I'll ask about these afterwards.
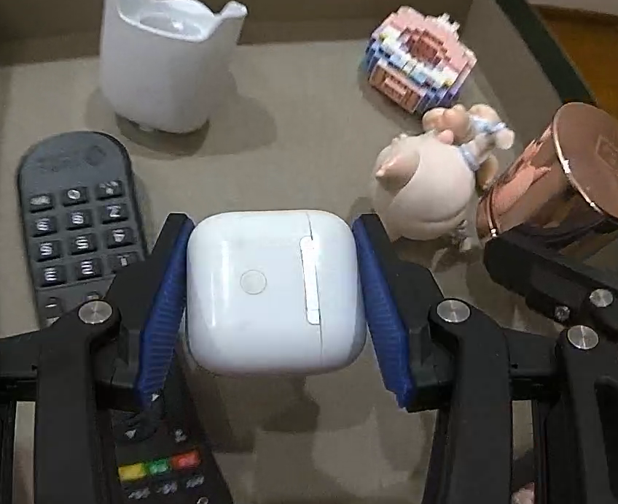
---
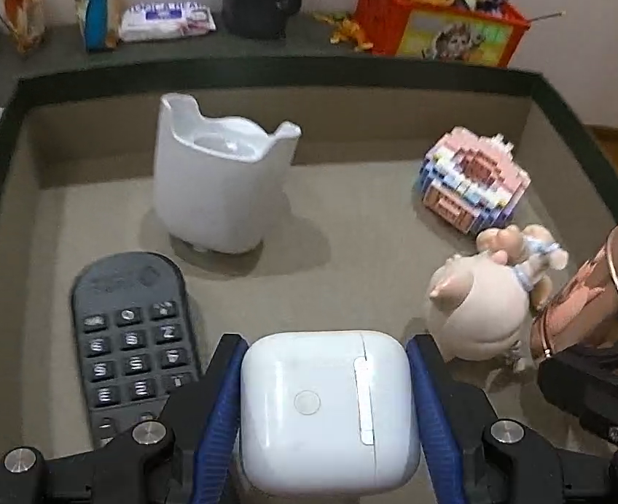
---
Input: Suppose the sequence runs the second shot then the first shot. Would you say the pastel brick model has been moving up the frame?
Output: yes
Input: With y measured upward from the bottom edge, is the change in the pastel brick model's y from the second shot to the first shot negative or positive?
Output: positive
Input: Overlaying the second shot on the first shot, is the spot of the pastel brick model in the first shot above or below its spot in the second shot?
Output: above
